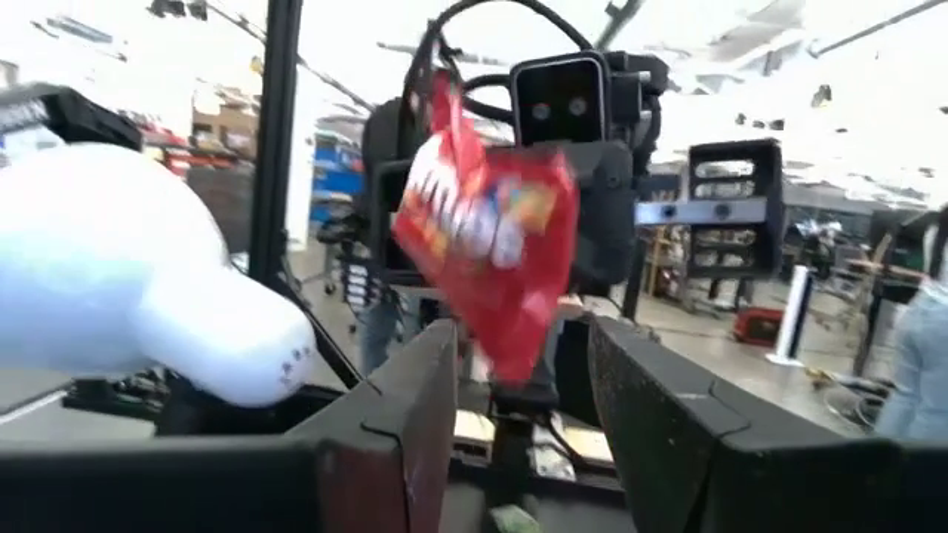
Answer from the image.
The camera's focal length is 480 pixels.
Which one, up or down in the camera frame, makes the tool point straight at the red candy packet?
Up.

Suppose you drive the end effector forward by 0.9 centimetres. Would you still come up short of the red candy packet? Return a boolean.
True

